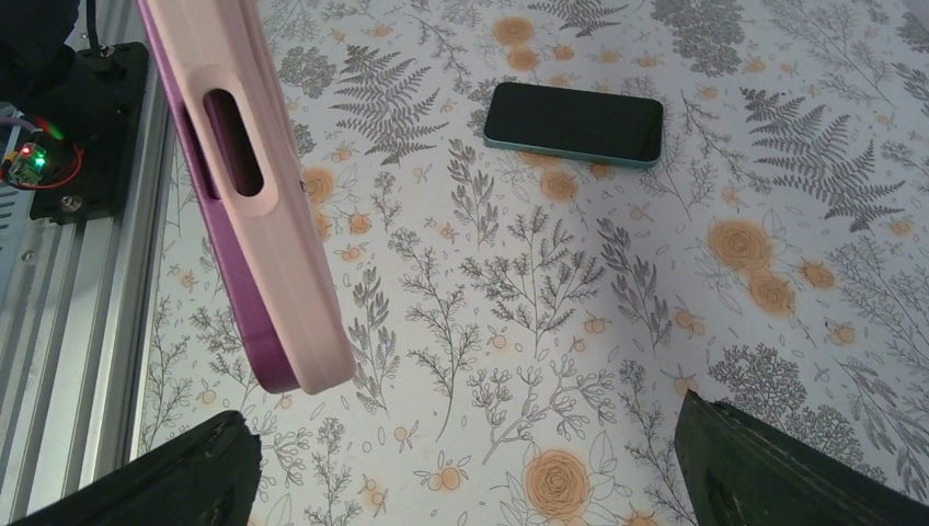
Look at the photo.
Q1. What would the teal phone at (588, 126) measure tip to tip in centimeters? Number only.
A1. 14.6

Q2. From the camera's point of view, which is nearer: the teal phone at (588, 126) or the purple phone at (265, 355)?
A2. purple phone

